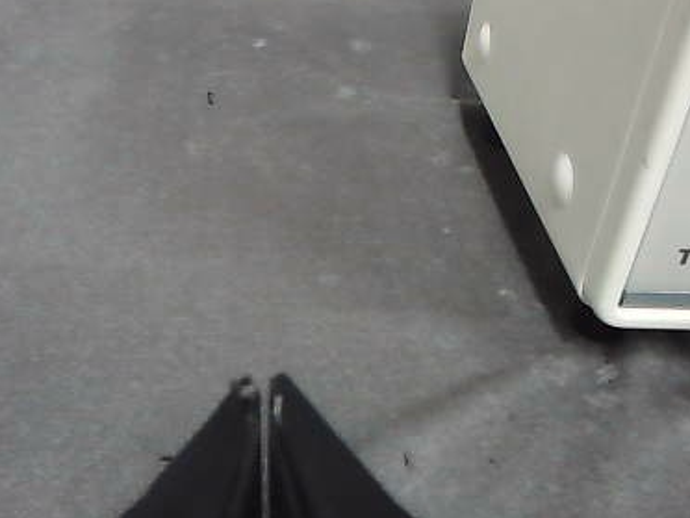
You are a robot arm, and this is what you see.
A string stretched from pixel (306, 73) to pixel (386, 197) would measure 13.6 cm.
The distance between the lens and pixel (386, 197) is 38.6 cm.
The camera is separated from pixel (624, 331) by 32.6 cm.
Pixel (306, 73) appears at a camera distance of 48.8 cm.
Between pixel (153, 12) and pixel (574, 69), the one closer to the camera is pixel (574, 69).
The z-distance from the camera to pixel (329, 450) is 9.8 cm.
The camera sees pixel (325, 498) at a depth of 8.7 cm.
The straight-line distance between pixel (624, 331) and pixel (325, 498) is 26.1 cm.
